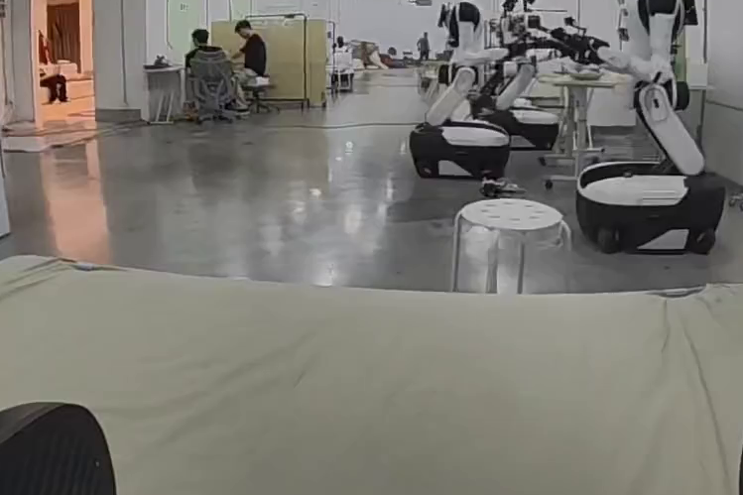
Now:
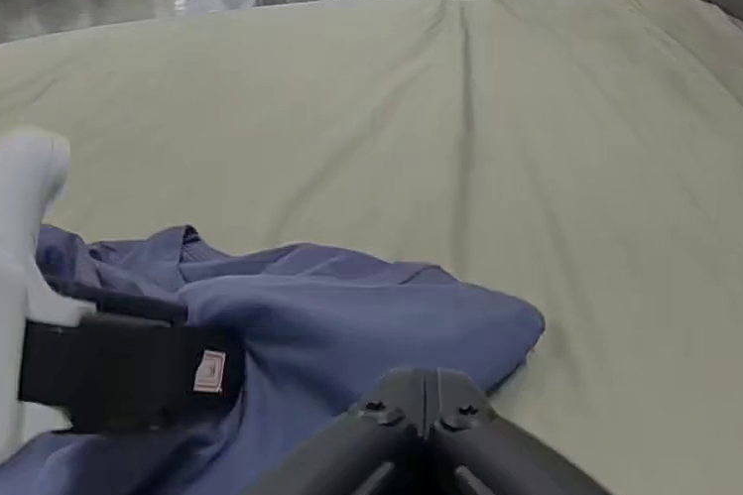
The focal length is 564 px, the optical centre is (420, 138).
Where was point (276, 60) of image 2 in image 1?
[536, 375]
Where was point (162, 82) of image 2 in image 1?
[434, 387]
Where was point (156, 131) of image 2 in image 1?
[451, 450]
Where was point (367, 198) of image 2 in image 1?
out of view
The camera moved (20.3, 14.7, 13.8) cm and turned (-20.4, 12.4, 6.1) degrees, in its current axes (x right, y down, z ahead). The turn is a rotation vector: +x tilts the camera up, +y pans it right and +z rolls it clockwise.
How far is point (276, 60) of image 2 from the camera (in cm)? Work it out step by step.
In image 1: (536, 375)
Lens distortion: too large to triangulate
Depth by eye ~ 73.5 cm
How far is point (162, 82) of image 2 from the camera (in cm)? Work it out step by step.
In image 1: (434, 387)
Lens distortion: too large to triangulate
Depth by eye ~ 67.9 cm
